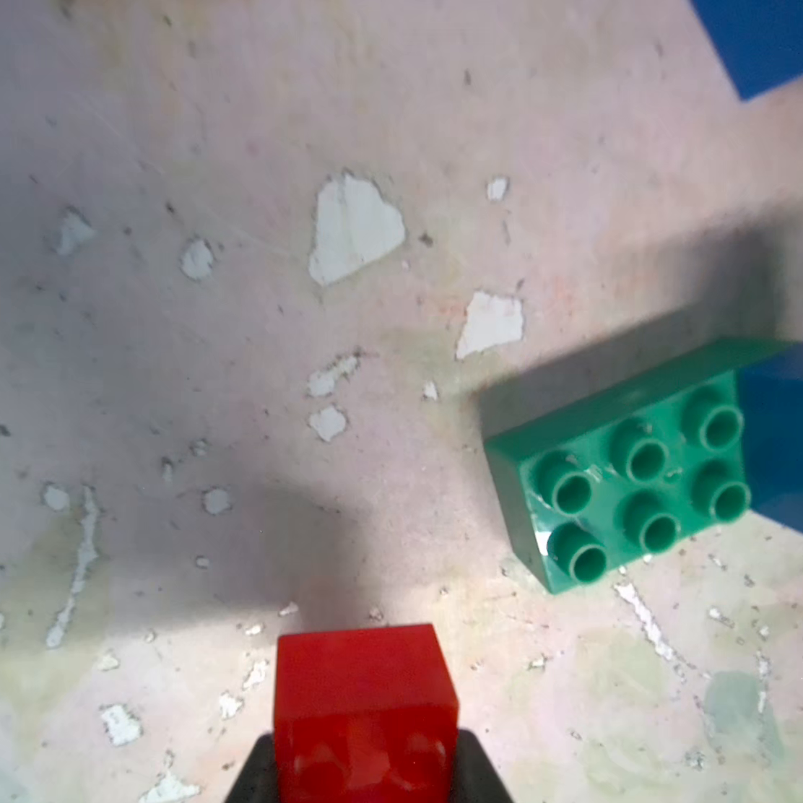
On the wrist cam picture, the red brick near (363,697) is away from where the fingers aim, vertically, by 0.015 m up.
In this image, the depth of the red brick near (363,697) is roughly 0.086 m.
